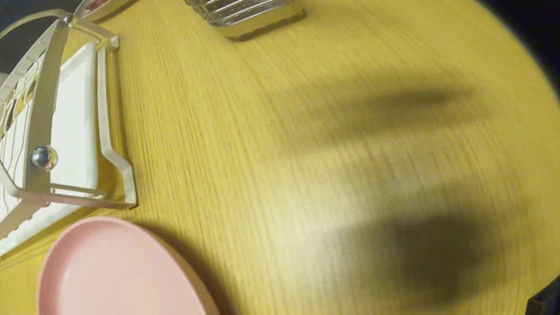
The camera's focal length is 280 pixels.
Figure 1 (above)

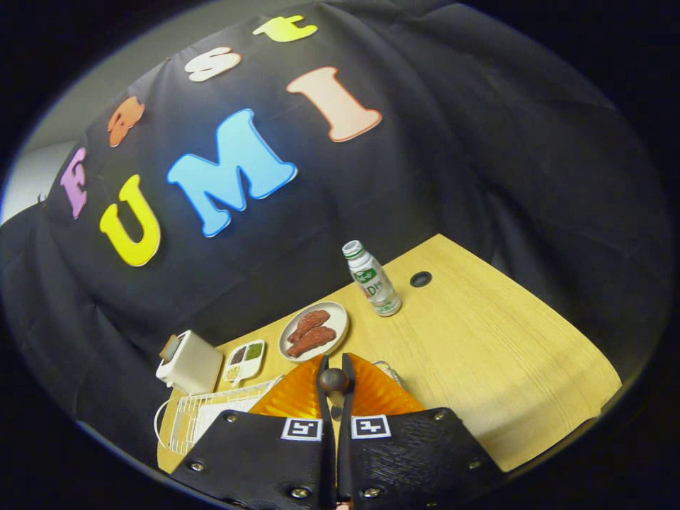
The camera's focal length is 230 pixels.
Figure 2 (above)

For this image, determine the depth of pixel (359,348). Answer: 42 cm
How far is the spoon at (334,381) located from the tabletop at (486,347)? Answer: 30 cm
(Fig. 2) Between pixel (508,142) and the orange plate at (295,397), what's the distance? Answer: 66 cm
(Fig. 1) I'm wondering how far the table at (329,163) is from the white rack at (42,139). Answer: 16 cm
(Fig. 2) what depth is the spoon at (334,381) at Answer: 9 cm
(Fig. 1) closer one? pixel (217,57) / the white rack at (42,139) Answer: the white rack at (42,139)
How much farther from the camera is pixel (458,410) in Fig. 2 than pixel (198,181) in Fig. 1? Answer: 5 cm
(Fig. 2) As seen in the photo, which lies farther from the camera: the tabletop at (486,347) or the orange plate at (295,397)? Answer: the tabletop
